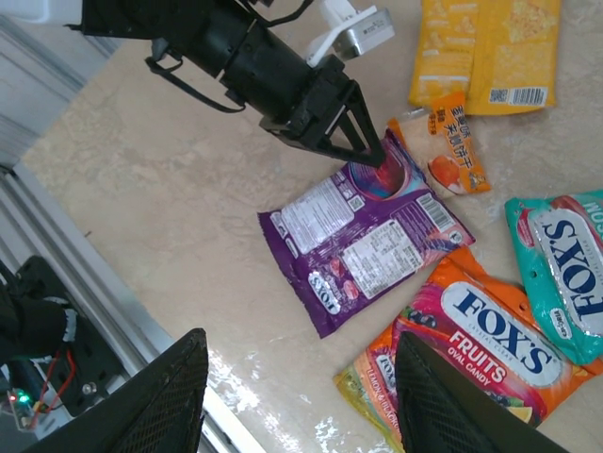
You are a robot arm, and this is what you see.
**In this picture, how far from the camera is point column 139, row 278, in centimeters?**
Around 42.1 cm.

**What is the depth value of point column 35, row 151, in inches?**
I'd say 20.7 in.

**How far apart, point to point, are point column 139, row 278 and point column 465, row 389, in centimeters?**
It's about 41.4 cm.

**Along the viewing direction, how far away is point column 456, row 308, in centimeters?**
I'd say 30.4 cm.

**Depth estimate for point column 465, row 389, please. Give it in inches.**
Close to 2.6 in.

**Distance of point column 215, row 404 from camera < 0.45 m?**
Yes

